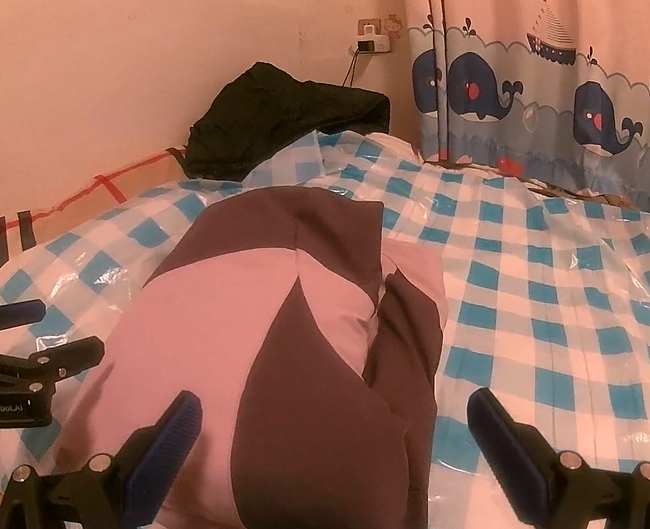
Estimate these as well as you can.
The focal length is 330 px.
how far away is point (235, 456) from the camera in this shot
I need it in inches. It's 4.6 inches away.
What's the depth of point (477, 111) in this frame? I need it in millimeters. I'd say 888 millimeters.
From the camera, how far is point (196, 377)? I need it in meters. Roughly 0.153 meters from the viewpoint.
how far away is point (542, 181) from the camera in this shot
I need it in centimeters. The camera is 85.9 centimeters from point (542, 181).
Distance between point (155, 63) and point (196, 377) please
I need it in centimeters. Somewhere around 88.5 centimeters.
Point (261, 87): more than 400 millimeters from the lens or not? yes
